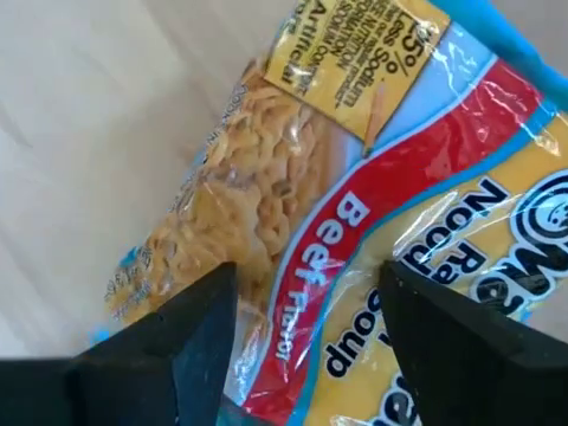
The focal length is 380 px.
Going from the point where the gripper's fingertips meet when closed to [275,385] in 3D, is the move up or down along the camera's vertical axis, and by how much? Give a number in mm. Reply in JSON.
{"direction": "down", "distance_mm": 31}

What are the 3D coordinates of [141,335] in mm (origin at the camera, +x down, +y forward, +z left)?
(20, 64, 24)

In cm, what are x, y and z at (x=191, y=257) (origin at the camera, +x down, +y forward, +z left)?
(1.2, 10.8, 2.6)

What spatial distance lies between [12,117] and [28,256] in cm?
5.4

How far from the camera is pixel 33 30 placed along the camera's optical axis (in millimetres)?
135

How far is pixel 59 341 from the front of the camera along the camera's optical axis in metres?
0.157

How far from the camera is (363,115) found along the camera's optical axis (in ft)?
0.312

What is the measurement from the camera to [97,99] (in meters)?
0.138

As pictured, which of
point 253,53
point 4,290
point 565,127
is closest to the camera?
point 565,127

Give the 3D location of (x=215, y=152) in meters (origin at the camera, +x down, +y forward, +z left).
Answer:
(-0.017, 0.104, 0.018)

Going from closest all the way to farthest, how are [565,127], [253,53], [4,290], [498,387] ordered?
[498,387] → [565,127] → [253,53] → [4,290]

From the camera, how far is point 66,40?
0.135 metres

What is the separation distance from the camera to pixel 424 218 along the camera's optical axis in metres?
0.100

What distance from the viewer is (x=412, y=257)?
0.102 meters

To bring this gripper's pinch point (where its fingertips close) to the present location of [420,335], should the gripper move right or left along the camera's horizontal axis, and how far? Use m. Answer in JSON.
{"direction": "right", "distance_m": 0.023}

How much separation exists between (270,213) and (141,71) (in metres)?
0.076

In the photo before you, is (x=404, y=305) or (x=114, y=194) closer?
(x=404, y=305)

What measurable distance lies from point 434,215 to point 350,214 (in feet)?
0.070

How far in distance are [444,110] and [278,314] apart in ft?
0.220

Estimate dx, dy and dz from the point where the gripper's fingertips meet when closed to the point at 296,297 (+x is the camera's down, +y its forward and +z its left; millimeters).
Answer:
(4, -5, 6)

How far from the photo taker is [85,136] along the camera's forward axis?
0.140m

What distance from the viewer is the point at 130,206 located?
0.144 m

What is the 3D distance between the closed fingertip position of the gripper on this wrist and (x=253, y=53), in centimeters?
7.8

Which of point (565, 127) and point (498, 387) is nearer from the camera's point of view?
point (498, 387)

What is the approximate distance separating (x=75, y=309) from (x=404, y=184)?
0.445 feet

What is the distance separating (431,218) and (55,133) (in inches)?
5.25

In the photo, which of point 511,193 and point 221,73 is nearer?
point 511,193
